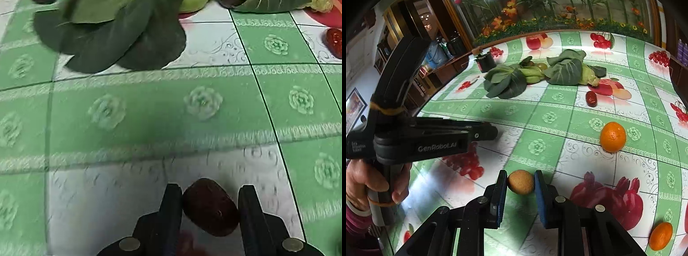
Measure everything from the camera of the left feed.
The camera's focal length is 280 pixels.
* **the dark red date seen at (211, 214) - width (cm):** 2
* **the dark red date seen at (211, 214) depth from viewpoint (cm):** 11
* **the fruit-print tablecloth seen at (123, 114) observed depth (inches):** 6
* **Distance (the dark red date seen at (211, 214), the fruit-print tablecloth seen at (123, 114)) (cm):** 8
